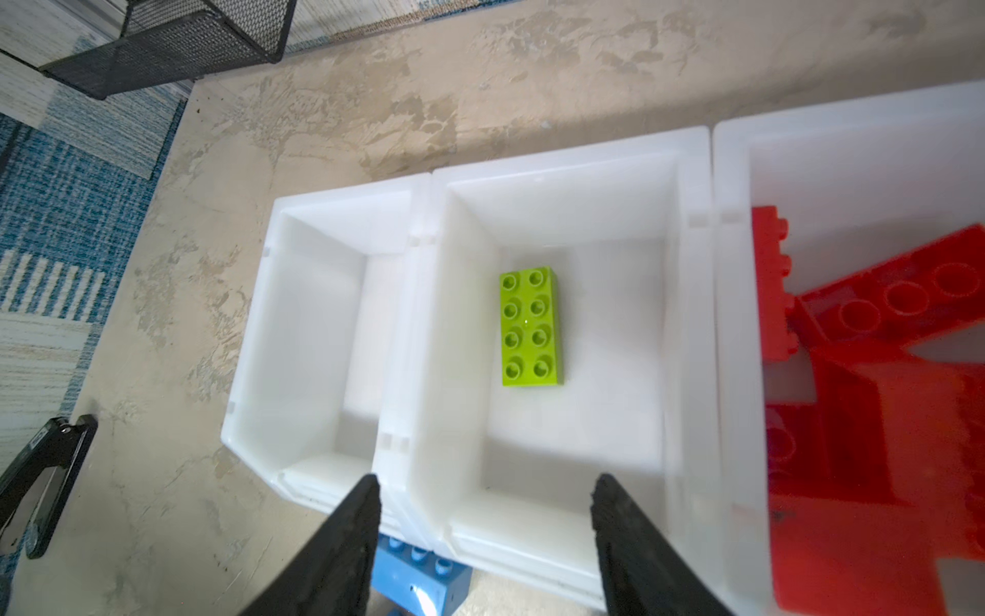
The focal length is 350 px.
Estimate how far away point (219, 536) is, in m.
0.290
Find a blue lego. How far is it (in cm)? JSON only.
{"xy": [426, 582], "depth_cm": 18.2}
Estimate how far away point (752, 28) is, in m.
0.206
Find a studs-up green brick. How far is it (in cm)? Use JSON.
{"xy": [528, 287], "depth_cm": 20.0}
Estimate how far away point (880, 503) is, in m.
0.105
